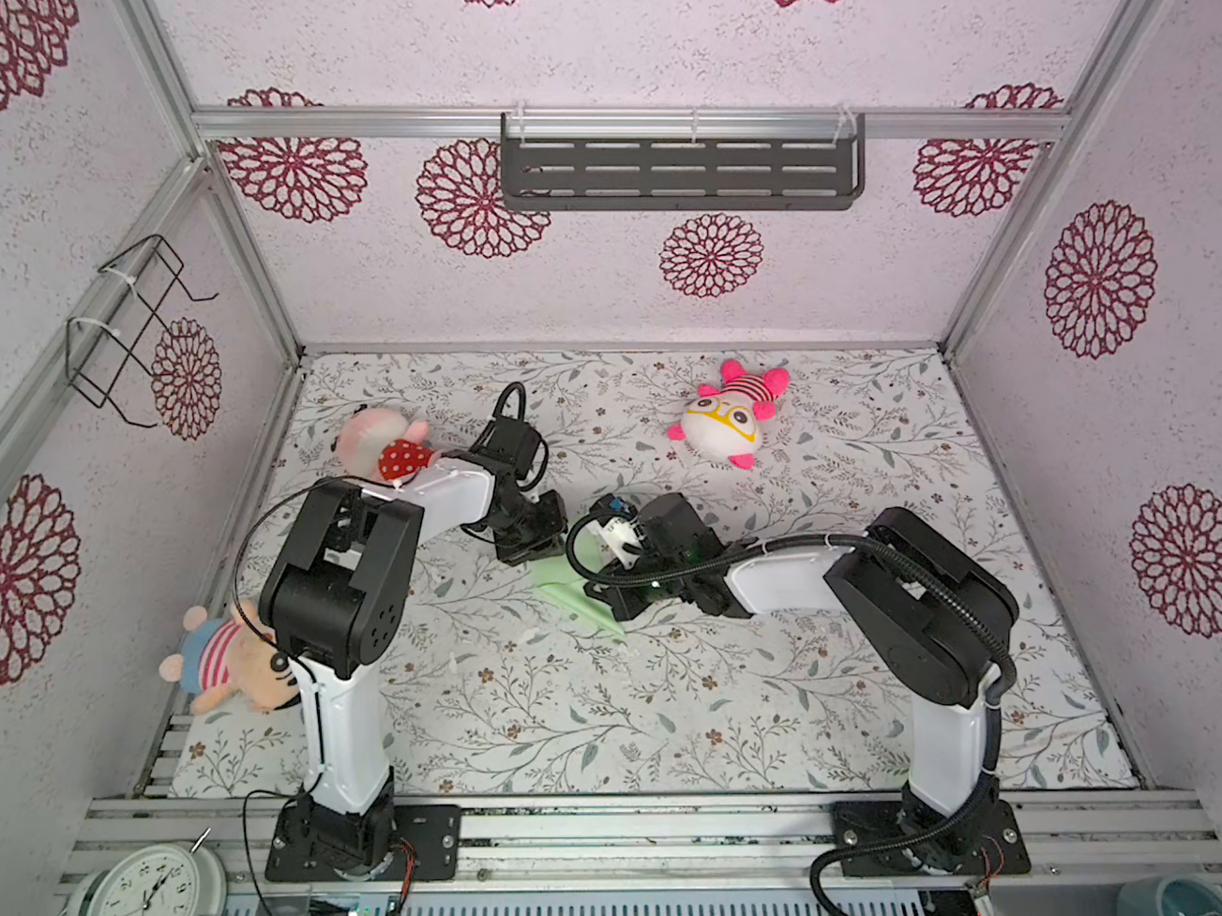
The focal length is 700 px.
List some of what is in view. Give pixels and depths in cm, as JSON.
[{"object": "white pink owl plush", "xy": [724, 424], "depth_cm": 103.0}]
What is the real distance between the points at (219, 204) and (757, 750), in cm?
103.7
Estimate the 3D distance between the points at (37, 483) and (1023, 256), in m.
1.340
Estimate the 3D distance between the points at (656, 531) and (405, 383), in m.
0.589
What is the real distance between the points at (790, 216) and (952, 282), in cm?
33.1
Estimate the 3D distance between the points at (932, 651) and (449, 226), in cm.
89.1
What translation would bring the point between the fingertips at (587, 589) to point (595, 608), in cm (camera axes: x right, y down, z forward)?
1.0, 1.9, -2.6
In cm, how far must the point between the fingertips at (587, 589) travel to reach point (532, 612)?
8.0
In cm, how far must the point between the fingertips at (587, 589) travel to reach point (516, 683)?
15.3
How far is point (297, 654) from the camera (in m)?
0.552
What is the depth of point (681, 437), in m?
1.093
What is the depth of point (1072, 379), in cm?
99.0
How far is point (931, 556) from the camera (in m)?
0.546
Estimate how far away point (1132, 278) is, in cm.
88.1
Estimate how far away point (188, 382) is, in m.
0.979
